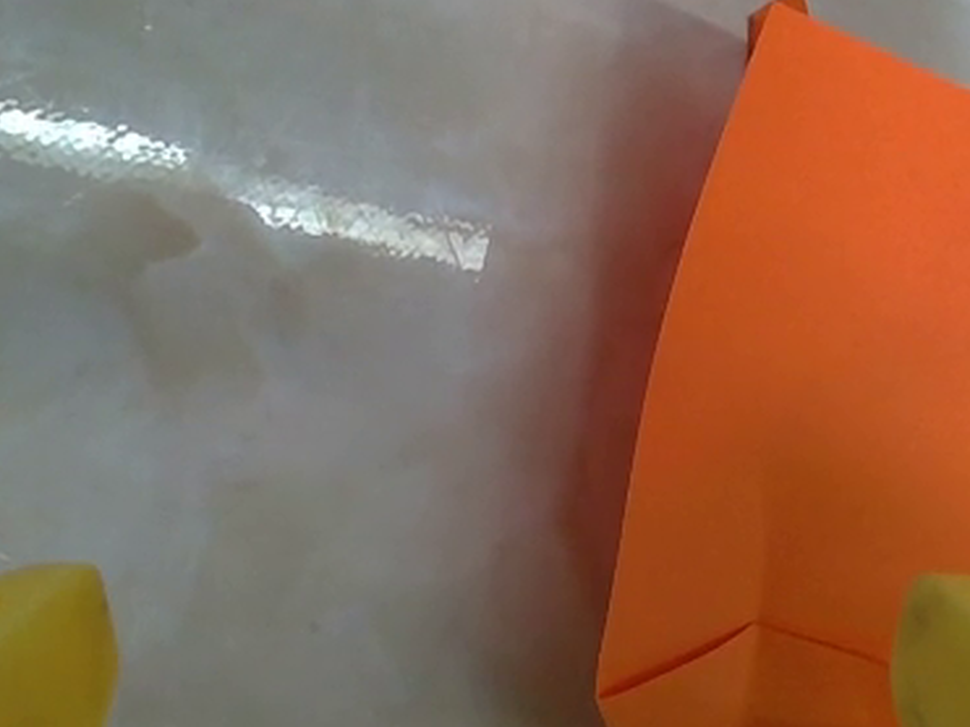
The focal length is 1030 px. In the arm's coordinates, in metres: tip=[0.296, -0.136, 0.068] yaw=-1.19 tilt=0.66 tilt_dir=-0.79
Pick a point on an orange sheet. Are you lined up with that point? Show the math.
Orange sheet: pixel (919, 268)
Going straight down, the gripper lands at: (266, 429)
Gap right in the image ~ 0.085 m
Gap up in the image ~ 0.019 m
Image right, in the arm's axes = (cos(yaw), sin(yaw)) = (cos(-1.19), sin(-1.19)) = (0.372, -0.928)
Image up, in the arm's axes = (-sin(yaw), cos(yaw)) = (0.928, 0.372)
Move = gap right * image right + gap up * image up = 0.085 * (0.372, -0.928) + 0.019 * (0.928, 0.372) = (0.049, -0.072) m
Goal = tip + move = (0.296, -0.136) + (0.049, -0.072) = (0.345, -0.208) m
Distance to move = sqrt(0.049**2 + (-0.072)**2) = 0.087 m
Lined up (within 0.02 m)? 0.087 >= 0.02, so no
